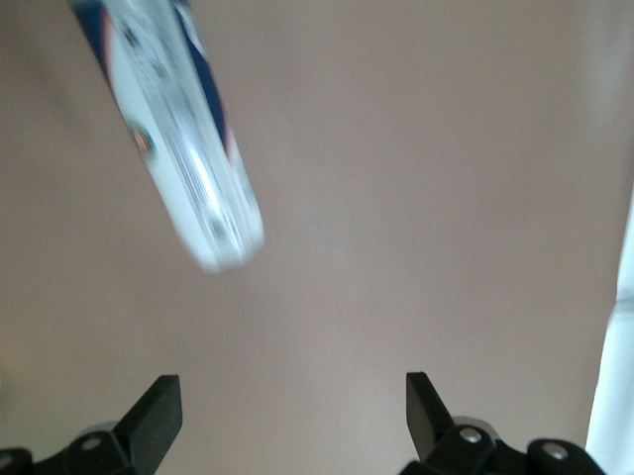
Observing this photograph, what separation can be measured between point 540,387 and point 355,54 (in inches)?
27.13

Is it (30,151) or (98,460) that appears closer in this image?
(98,460)

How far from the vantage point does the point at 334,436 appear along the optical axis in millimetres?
605

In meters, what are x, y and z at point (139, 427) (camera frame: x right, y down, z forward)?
(-0.055, 0.057, 0.115)

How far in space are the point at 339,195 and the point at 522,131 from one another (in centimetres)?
23.2

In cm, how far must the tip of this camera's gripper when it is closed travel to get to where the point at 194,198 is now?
21.4

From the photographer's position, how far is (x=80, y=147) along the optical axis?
0.328 m

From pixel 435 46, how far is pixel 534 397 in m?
0.670

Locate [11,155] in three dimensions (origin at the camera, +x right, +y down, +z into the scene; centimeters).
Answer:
(-25.6, -6.9, 31.6)

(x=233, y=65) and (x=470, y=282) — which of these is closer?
(x=233, y=65)

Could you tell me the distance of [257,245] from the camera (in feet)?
1.370

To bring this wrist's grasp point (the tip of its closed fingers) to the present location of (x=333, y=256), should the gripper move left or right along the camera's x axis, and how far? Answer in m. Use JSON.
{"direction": "right", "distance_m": 0.027}

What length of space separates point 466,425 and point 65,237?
380 mm

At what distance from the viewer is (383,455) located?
26.23 inches

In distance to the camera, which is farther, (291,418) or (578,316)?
(578,316)

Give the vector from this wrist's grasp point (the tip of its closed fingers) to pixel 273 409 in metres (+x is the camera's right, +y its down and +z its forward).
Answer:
(-0.053, 0.180, 0.374)

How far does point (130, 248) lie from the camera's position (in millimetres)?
380

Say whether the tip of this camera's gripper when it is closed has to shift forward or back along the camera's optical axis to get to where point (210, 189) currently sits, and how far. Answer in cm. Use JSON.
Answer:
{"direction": "forward", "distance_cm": 16.8}

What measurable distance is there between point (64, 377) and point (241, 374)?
0.647 ft

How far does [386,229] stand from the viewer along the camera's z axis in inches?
17.96

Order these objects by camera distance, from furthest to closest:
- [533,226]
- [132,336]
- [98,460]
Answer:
[533,226], [132,336], [98,460]

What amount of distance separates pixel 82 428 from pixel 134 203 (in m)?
0.304

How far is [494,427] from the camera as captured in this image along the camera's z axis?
28.76 inches

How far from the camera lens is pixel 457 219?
479mm

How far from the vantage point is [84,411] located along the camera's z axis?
1.482 feet

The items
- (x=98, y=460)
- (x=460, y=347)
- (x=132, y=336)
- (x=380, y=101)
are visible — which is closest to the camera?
(x=98, y=460)

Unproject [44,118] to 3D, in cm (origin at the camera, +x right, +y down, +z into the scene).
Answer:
(-22.5, -9.9, 31.0)
